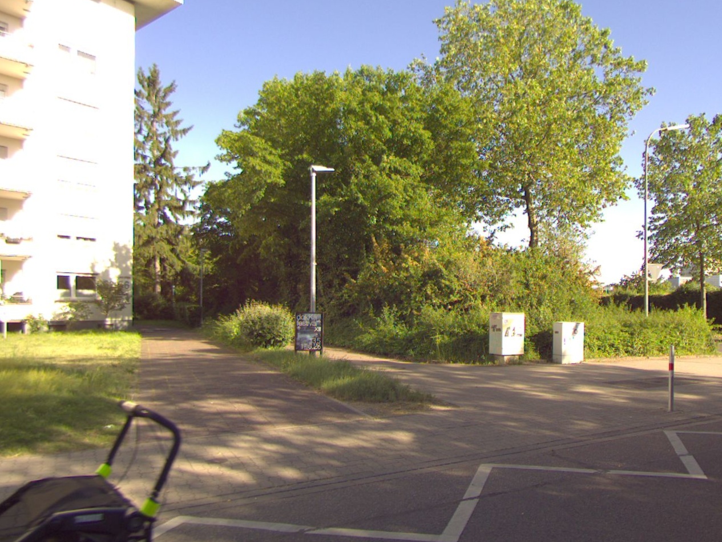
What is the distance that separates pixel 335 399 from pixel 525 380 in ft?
12.8

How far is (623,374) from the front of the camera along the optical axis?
11158 millimetres

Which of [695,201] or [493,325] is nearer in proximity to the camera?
[493,325]

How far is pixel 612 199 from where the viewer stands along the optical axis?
1088 inches

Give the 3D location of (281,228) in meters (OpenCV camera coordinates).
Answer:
(-4.26, -2.19, 31.00)

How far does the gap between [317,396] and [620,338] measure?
11.4 m

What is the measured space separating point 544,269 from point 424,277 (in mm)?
4756

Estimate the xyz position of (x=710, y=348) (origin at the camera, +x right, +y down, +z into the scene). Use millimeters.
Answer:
(11586, 2464, 17795)

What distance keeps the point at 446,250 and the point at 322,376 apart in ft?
31.2

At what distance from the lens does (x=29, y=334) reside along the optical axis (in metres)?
25.3

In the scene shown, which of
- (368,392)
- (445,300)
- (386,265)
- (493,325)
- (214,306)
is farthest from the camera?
(214,306)

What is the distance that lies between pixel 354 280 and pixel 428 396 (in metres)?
13.8

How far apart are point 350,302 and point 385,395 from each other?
1490 centimetres

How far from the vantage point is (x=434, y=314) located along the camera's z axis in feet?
53.0

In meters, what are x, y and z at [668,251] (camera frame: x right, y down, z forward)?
(17.32, -1.07, 30.73)

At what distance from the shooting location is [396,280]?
64.5ft

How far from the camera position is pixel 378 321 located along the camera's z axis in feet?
60.2

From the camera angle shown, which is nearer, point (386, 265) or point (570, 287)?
point (570, 287)

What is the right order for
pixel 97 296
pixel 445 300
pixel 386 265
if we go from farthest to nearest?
pixel 97 296 → pixel 386 265 → pixel 445 300

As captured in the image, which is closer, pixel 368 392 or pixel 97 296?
pixel 368 392

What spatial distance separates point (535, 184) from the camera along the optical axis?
2777 cm

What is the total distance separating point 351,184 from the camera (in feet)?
61.2

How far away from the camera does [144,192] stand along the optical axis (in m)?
48.9
